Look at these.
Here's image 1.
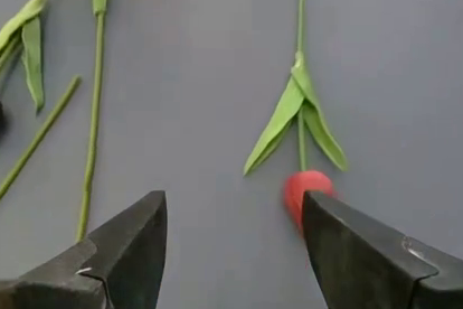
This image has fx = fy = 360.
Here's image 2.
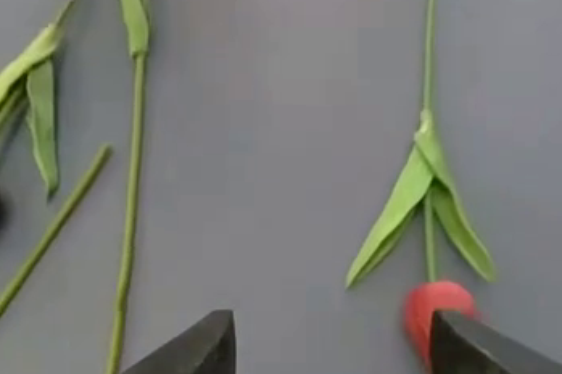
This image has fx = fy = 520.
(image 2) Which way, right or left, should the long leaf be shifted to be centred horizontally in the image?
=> Right.
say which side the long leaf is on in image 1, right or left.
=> Left.
